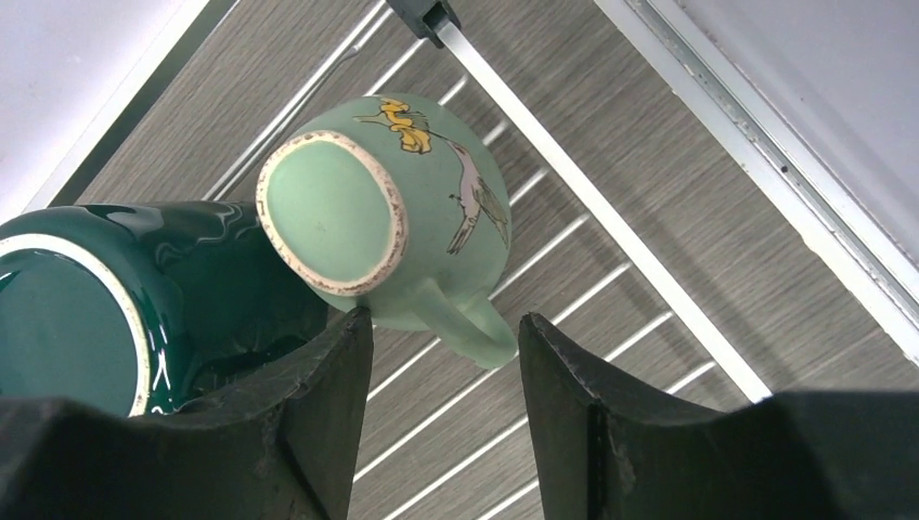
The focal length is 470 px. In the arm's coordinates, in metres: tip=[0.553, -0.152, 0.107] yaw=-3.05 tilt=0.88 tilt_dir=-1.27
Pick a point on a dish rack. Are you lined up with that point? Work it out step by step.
Dish rack: pixel (431, 24)
Where the gripper would land if lowered vertically: (444, 322)
Error right in the image ≈ -0.005 m
Error up in the image ≈ 0.096 m
Image right, in the arm's axes = (cos(yaw), sin(yaw)) = (cos(-3.05), sin(-3.05)) = (-0.996, -0.091)
Image up, in the arm's axes = (-sin(yaw), cos(yaw)) = (0.091, -0.996)
Move = error right × image right + error up × image up = -0.005 × (-0.996, -0.091) + 0.096 × (0.091, -0.996) = (0.014, -0.095) m
Goal = tip + move = (0.553, -0.152) + (0.014, -0.095) = (0.567, -0.247) m
Length of the move = √(0.014² + (-0.095)²) = 0.096 m
Lined up (within 0.02 m)? 0.096 ≥ 0.02, so no
